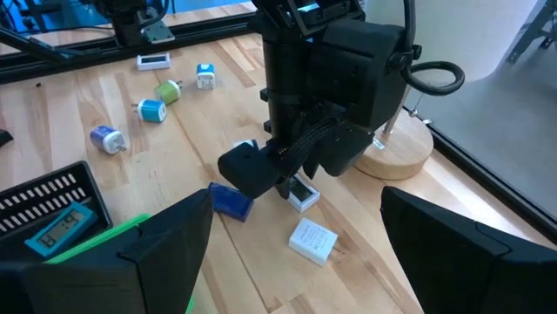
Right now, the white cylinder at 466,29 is 24.9 centimeters from the gripper tips.
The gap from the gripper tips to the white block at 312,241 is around 22.9 centimeters.
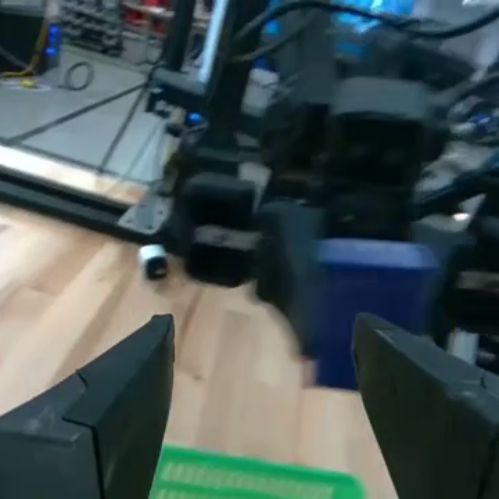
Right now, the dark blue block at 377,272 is 5.8 centimeters from the gripper tips.
